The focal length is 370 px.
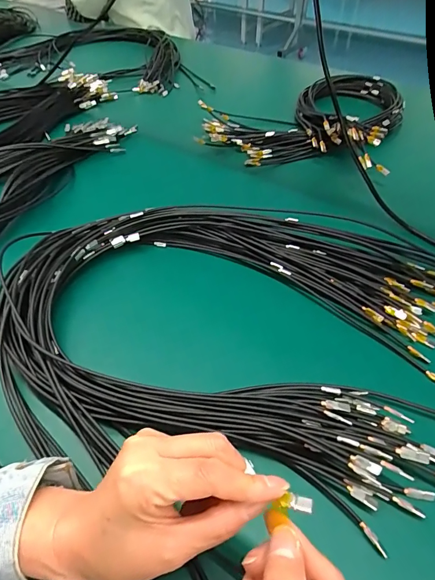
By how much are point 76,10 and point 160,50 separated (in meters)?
0.652

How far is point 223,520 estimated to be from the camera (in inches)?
7.69

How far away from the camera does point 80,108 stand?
825 millimetres

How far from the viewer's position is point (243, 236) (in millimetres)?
483

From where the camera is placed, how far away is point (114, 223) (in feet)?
1.598

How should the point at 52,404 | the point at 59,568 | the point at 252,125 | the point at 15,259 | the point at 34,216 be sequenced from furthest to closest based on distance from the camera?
1. the point at 252,125
2. the point at 34,216
3. the point at 15,259
4. the point at 52,404
5. the point at 59,568

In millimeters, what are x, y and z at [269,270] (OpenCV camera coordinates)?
(65, -25, 465)

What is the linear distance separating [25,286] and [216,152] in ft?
1.408

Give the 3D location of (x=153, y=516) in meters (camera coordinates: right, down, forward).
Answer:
(-0.032, 0.114, 0.188)

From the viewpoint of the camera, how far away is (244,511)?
198 millimetres

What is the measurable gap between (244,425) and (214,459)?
131mm

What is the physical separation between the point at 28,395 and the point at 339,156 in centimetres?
60.8

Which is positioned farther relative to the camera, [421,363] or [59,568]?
[421,363]

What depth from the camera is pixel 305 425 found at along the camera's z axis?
31.8cm

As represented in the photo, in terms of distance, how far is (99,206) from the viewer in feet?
2.161

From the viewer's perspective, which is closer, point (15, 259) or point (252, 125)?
point (15, 259)

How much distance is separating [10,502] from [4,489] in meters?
0.011

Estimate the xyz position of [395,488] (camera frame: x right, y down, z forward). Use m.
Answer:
(0.143, 0.160, 0.300)

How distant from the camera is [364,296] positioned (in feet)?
1.408

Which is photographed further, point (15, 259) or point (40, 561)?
point (15, 259)

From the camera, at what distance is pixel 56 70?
3.021 feet

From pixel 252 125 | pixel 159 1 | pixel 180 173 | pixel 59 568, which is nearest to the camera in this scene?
pixel 59 568

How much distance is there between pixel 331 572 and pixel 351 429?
0.139m
